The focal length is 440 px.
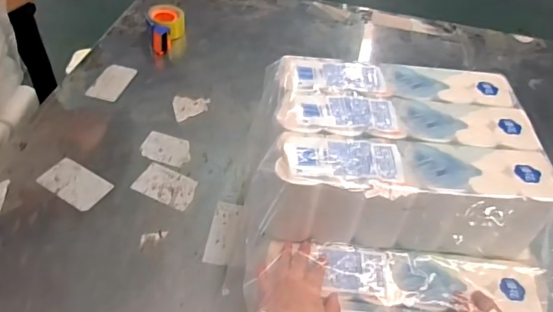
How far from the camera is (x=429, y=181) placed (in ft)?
1.883

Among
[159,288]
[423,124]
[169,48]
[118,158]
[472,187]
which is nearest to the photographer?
[472,187]

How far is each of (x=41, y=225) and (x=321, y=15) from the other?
95.1cm

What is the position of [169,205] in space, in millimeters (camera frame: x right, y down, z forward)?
(-198, 91, 821)

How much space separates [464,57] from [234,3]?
0.692m

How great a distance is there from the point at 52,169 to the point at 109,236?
0.204m

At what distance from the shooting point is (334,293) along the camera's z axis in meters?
0.586

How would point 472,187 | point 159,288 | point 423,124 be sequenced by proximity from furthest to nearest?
point 159,288 → point 423,124 → point 472,187

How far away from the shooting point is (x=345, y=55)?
120.1 centimetres

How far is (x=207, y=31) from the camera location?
4.070 ft

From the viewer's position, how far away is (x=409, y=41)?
4.275 feet

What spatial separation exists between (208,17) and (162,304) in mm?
852

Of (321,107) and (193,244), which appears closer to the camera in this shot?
(321,107)

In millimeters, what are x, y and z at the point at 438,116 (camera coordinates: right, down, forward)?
(240, -59, 664)

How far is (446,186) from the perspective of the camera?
57.1 cm

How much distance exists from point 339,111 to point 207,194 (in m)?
0.330

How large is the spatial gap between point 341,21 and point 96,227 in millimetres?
906

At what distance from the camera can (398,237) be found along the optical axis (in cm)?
63.3

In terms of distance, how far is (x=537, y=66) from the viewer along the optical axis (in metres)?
1.206

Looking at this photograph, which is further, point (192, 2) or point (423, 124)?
point (192, 2)

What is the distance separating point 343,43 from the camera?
1.235 m

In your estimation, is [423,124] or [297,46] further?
[297,46]

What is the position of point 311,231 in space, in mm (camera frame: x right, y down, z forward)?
(49, 105, 628)
